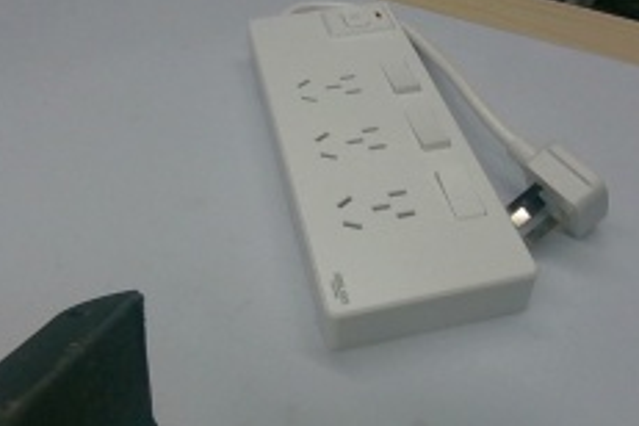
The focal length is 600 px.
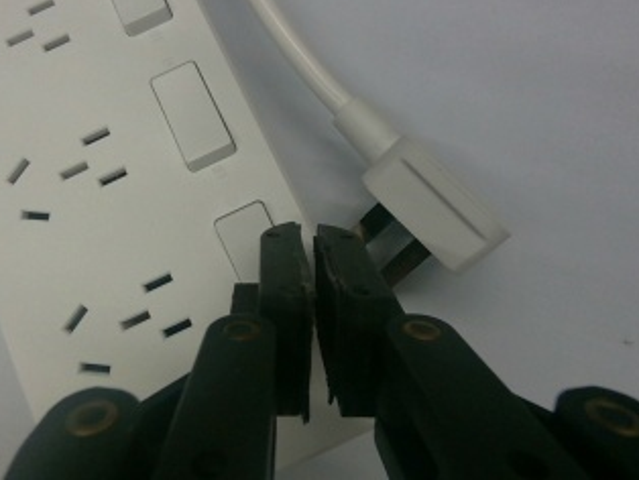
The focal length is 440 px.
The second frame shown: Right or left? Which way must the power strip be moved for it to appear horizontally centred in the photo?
right
